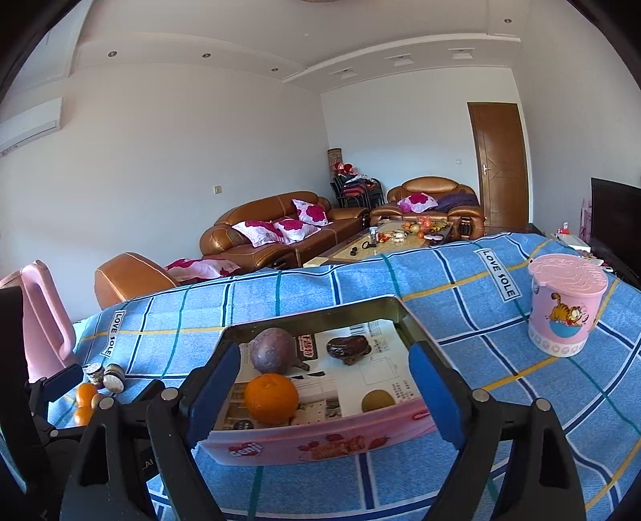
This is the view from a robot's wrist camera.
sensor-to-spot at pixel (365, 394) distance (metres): 0.2
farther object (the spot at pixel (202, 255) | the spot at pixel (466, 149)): spot at pixel (466, 149)
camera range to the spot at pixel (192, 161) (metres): 2.2
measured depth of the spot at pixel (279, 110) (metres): 3.1
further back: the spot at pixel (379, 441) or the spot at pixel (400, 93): spot at pixel (400, 93)
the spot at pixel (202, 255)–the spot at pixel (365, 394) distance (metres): 2.6
